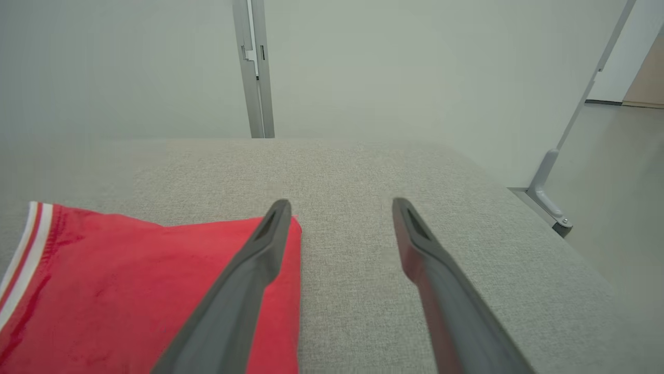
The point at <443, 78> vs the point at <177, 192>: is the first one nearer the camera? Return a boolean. false
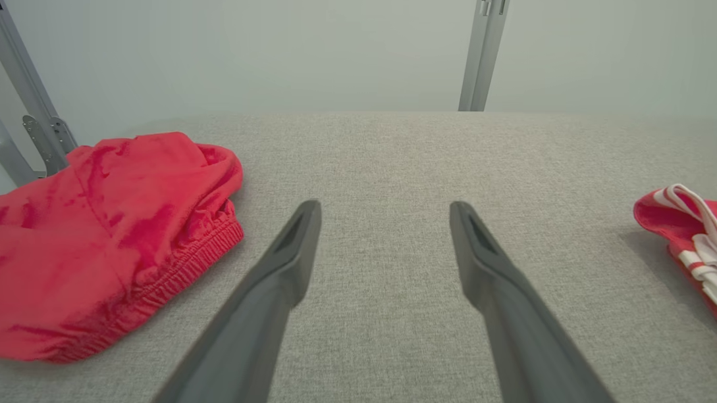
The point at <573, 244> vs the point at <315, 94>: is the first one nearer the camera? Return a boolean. true
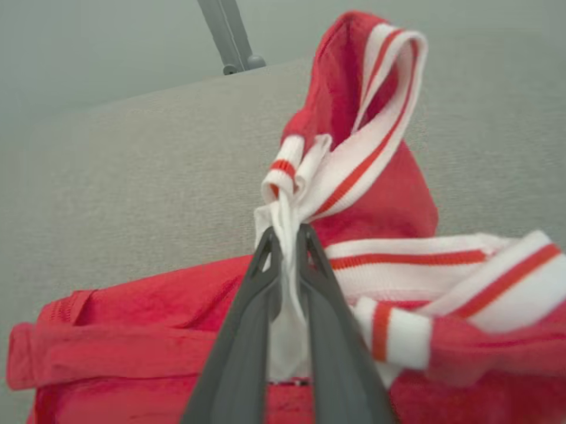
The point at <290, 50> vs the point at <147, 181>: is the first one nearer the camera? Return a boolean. false
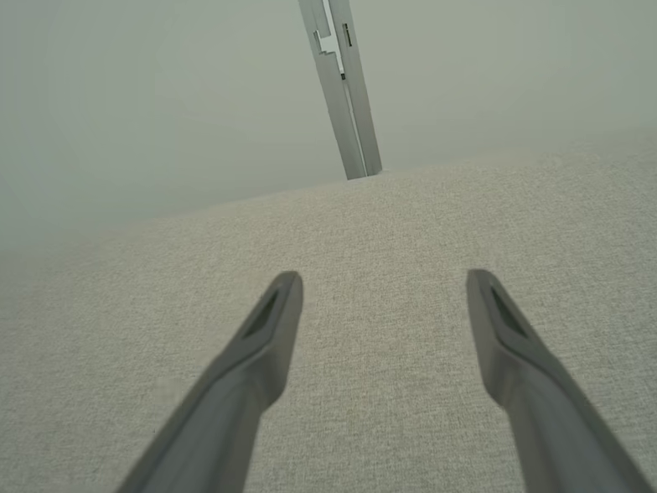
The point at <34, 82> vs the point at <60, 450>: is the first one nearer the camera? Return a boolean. false
